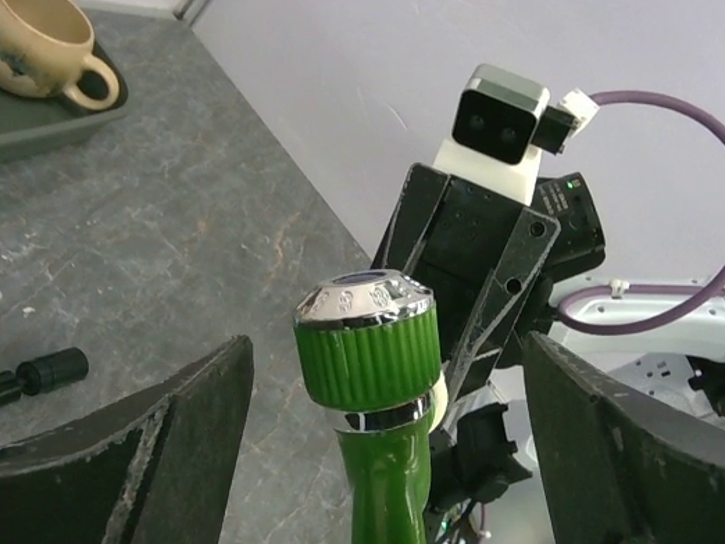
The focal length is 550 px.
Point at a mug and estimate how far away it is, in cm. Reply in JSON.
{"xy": [28, 34], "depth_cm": 48.0}
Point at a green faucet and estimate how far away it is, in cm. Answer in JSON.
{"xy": [367, 342], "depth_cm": 12.2}
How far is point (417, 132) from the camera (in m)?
0.834
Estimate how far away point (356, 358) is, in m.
0.122
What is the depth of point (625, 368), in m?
0.529
